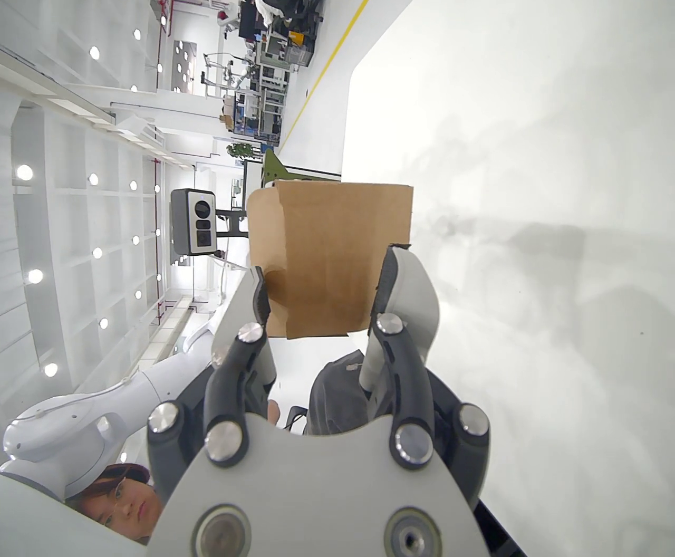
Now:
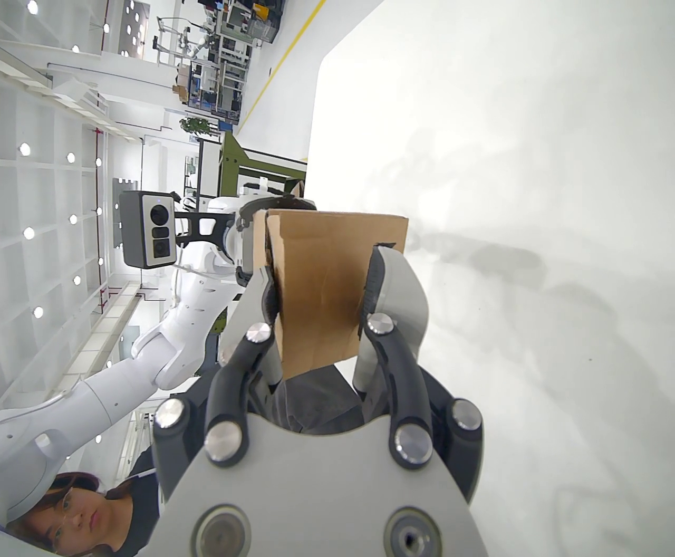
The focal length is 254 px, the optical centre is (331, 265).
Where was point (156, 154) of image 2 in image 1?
[207, 179]
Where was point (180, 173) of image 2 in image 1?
[227, 195]
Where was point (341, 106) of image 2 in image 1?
[371, 111]
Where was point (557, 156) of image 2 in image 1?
[590, 121]
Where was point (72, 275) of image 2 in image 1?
[134, 290]
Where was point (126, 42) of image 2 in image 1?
[177, 79]
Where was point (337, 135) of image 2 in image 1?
[368, 138]
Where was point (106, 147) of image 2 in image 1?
[163, 175]
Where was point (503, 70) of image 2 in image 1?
[527, 47]
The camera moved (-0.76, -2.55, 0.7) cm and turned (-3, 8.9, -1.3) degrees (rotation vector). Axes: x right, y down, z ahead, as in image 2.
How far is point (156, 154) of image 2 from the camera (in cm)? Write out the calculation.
Same point in image 1: (207, 179)
Lens distortion: small
Corrected for the turn = (207, 179) rotated by (3, -8.9, 1.3) degrees = (153, 151)
Shift in x = 153 − 156 = -3 px, too small to triangulate
Depth by eye ≈ 437.1 cm
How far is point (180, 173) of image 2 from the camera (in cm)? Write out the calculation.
Same point in image 1: (227, 195)
Lens distortion: small
Corrected for the turn = (227, 195) rotated by (3, -8.9, 1.3) degrees = (177, 171)
Shift in x = 177 − 180 = -3 px, too small to triangulate
Depth by eye ≈ 444.8 cm
